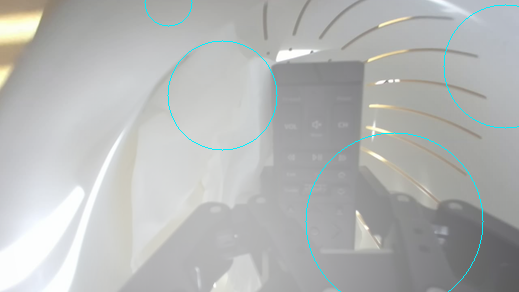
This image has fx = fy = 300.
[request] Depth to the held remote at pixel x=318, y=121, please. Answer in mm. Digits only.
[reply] 137
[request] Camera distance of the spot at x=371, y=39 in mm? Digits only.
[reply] 249
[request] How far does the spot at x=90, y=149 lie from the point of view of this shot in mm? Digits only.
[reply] 237
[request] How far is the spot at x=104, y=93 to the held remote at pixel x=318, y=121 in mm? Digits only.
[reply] 167
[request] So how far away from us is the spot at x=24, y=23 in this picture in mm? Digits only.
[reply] 190
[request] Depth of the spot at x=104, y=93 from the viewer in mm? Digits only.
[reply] 221
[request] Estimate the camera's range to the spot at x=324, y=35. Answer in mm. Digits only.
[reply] 238
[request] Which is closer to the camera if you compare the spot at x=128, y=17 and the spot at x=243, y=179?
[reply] spot at x=243, y=179
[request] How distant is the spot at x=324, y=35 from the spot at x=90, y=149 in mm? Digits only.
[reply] 208
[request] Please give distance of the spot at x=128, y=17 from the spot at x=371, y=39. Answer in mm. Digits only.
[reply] 188
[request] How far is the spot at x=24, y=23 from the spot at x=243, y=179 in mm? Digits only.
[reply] 175
